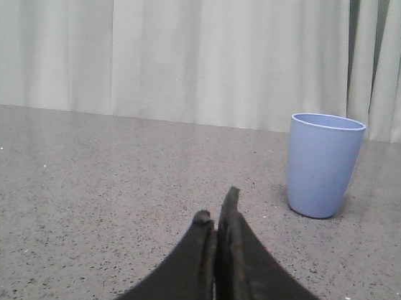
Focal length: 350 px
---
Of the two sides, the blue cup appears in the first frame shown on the right.
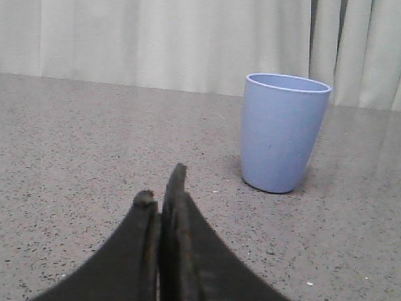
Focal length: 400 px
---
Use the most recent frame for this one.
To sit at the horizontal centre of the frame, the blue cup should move left.
